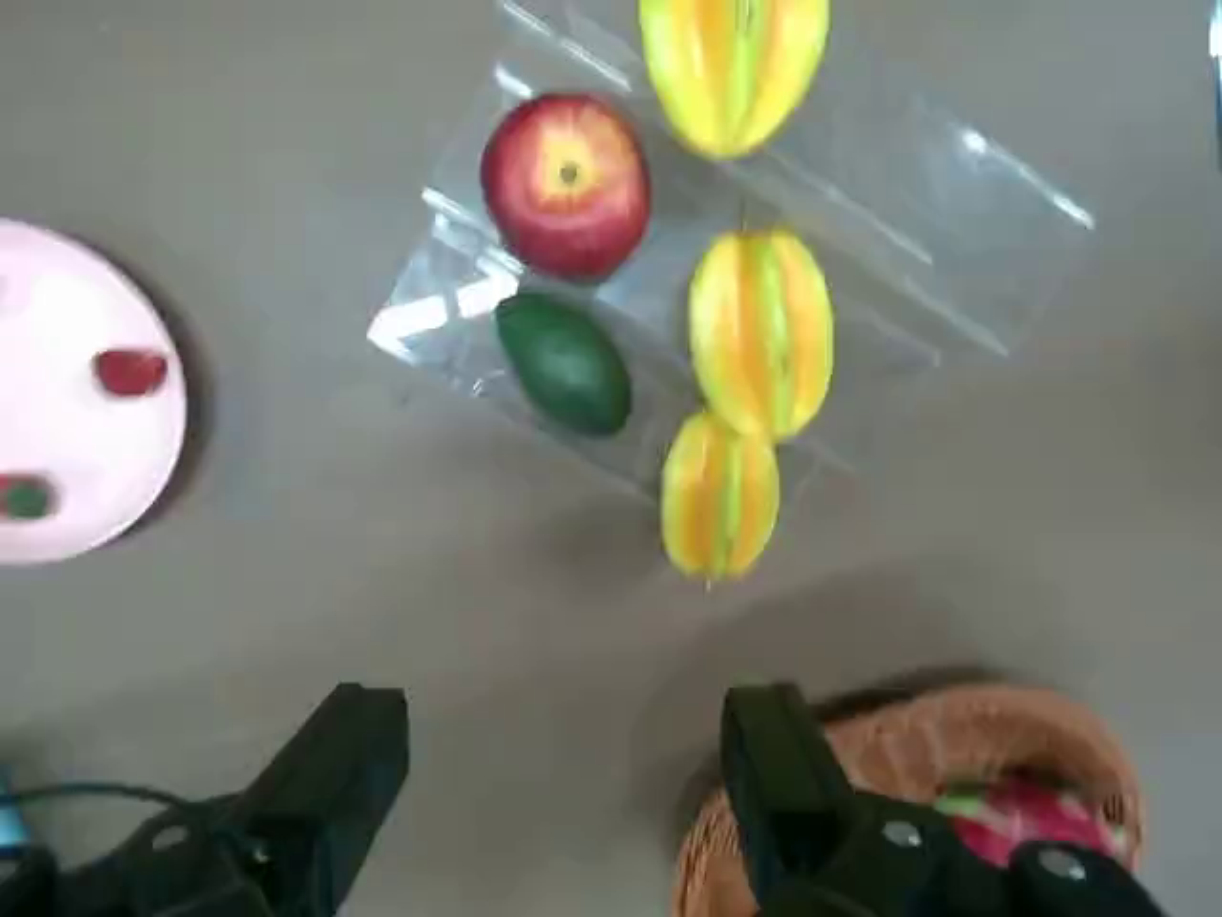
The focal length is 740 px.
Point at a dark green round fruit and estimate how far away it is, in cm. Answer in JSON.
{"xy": [566, 362], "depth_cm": 40.3}
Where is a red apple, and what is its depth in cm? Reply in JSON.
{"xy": [562, 170], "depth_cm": 31.2}
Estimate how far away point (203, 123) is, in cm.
43.4
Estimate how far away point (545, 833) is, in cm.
54.7
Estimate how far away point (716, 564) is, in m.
0.431
